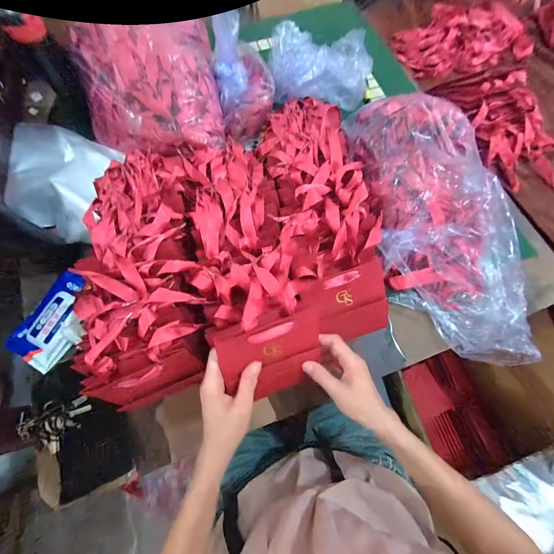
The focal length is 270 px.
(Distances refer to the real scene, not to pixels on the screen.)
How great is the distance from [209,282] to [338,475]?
36.5 centimetres

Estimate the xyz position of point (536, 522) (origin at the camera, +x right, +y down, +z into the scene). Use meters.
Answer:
(0.511, 0.483, 0.525)

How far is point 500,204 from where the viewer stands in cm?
40.5

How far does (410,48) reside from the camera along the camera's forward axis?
27.91 inches

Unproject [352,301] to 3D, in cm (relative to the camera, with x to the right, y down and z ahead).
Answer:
(12.4, 4.1, 43.8)

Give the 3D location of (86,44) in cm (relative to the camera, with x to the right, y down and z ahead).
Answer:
(-35.3, -43.0, 49.3)

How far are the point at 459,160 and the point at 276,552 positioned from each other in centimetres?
59.1

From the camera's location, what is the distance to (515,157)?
55.4 centimetres

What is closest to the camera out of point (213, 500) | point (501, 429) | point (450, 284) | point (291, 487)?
point (213, 500)

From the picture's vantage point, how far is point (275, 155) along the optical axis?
48.5cm

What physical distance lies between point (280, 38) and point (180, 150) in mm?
372

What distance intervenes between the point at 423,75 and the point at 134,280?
32.72 inches

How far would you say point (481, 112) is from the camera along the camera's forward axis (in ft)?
1.848

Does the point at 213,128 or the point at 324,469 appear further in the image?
the point at 213,128

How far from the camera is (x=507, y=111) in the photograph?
23.11 inches

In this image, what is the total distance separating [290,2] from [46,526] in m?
2.137

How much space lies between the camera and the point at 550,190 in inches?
21.92

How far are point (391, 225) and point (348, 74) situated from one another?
1.210 ft

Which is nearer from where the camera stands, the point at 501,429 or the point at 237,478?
the point at 237,478

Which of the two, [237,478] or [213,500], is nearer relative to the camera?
[213,500]

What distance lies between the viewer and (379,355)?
0.484 metres

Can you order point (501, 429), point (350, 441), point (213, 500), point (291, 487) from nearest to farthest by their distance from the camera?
point (213, 500) → point (291, 487) → point (350, 441) → point (501, 429)

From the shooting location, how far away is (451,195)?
42.8cm
